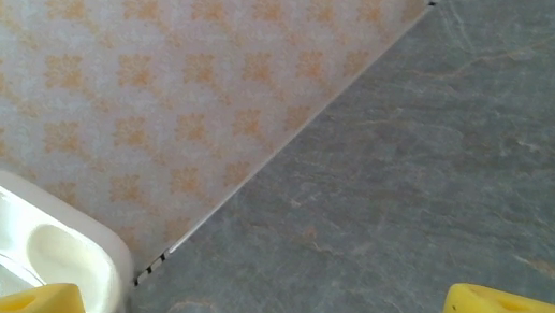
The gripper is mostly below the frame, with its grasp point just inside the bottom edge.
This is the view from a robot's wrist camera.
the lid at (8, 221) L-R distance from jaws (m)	left: 0.065
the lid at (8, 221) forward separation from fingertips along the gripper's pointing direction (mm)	19
